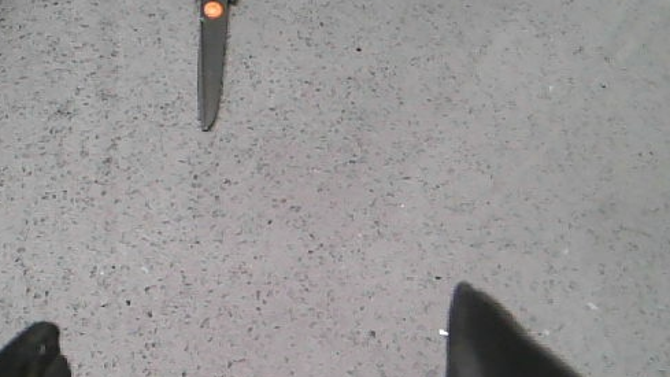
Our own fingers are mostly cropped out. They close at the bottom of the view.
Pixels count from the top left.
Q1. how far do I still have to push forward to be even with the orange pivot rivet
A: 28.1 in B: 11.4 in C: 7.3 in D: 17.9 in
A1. B

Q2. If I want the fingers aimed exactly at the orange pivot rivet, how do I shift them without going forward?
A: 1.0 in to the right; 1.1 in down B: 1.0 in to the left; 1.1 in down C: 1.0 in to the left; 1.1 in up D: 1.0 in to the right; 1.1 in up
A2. C

